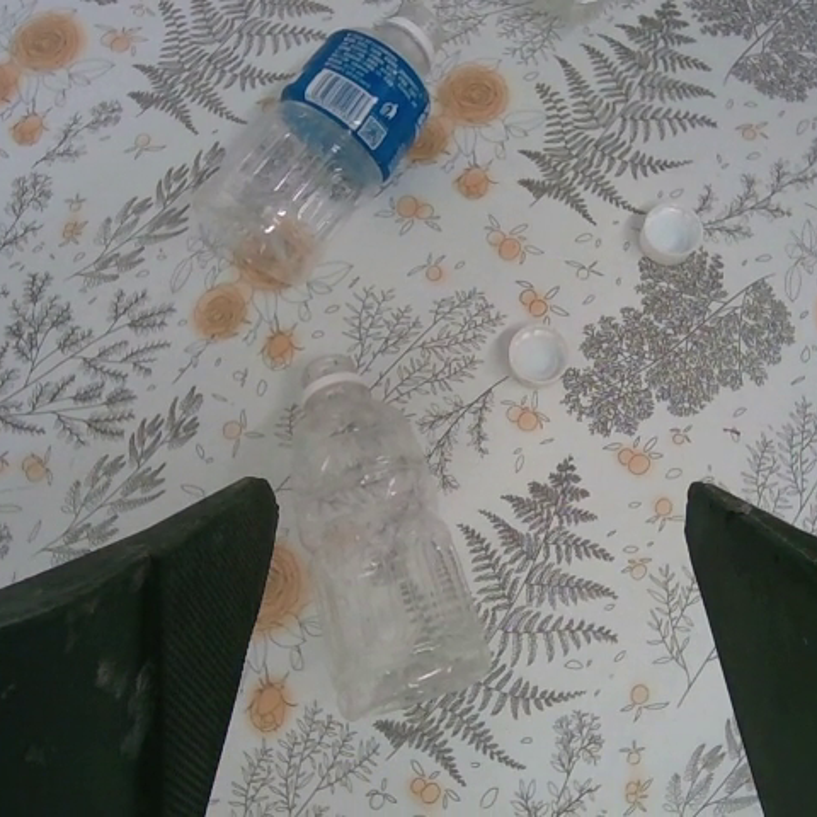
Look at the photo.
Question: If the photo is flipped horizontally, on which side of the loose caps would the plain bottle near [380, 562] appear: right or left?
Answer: right

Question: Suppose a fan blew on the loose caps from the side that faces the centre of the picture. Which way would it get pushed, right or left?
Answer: right

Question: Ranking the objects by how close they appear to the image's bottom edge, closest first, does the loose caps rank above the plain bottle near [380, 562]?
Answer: no

